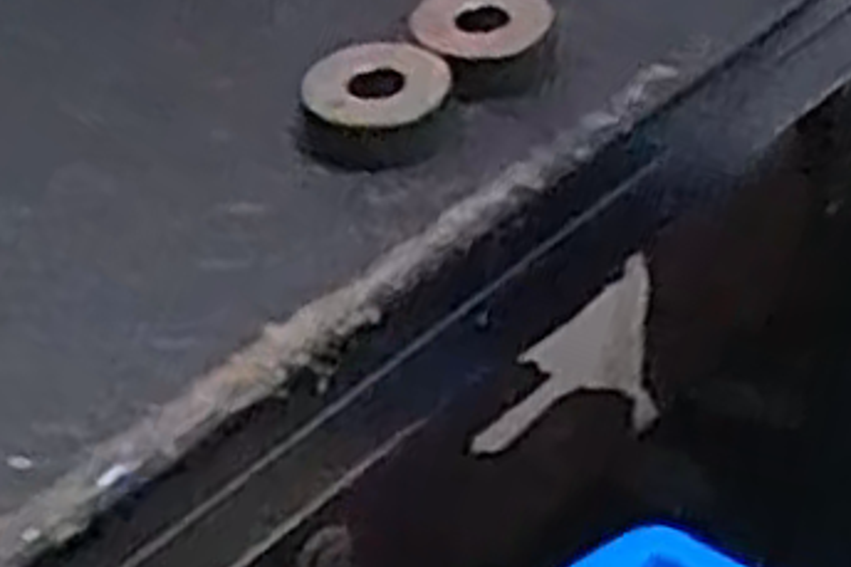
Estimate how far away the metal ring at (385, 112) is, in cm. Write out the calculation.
Endpoints: (298, 98), (451, 98)
Actual size ≈ 4.2 cm
Size in pixels = 451 - 298 = 153 px
Focal length ≈ 1660 px
Depth = focal length * actual size / size in pixels = 1660 * 4.2 / 153 = 45.6 cm
